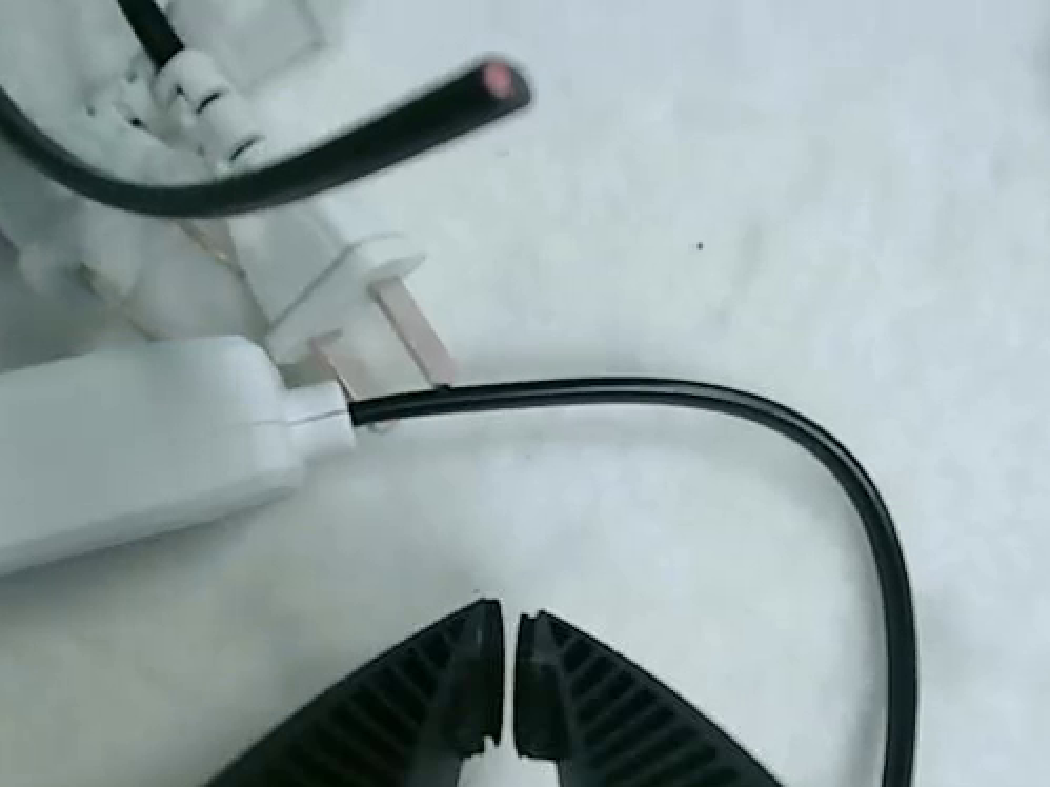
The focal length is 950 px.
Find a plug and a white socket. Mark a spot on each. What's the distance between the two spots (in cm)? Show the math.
Plug: pixel (360, 295), depth ≈ 12.8 cm
White socket: pixel (66, 466), depth ≈ 11.9 cm
Difference in the image plane ≈ 4.2 cm
Depth difference = 12.8 - 11.9 = 0.9 cm
Straight-line distance = √(difference in the image plane² + depth difference²) = √(4.2² + 0.9²) = 4.3 cm
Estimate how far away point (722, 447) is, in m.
0.131
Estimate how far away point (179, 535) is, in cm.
12.3
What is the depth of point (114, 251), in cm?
12.4
